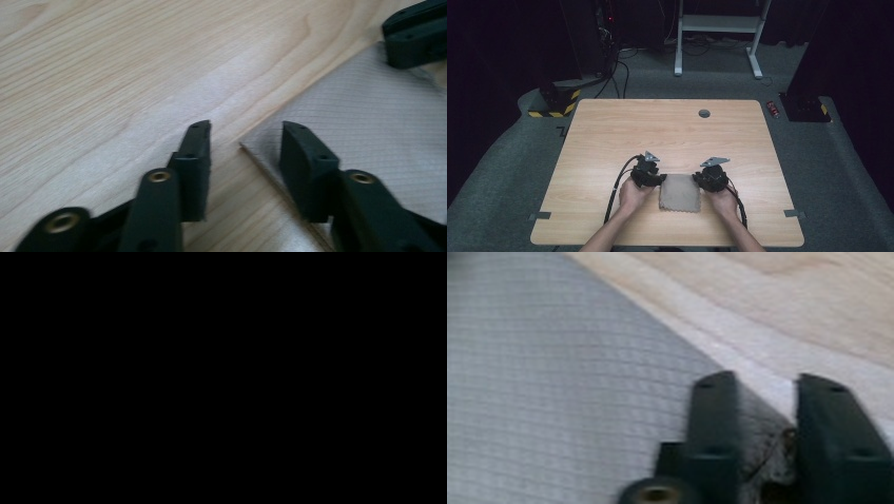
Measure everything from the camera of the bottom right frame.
**Next: depth of pixel <688, 265> minus depth of the cloth at <460, 426>. Measure in metres. Just the number.**
0.032

**Let me check the distance from the cloth at <460, 426> to pixel <631, 419>. Measure in metres. Just the number.**
0.035

**what is distance of pixel <626, 305> to the camera
Measure in metres. Just the number.**
0.118

**Which sits further from the lens, pixel <538, 286> or pixel <631, 419>?**
pixel <538, 286>

**Who is nearer to the camera, pixel <880, 374> or pixel <714, 464>?**
pixel <714, 464>

**Can you measure pixel <688, 265> to pixel <880, 374> (metres)? Just the number.**
0.058

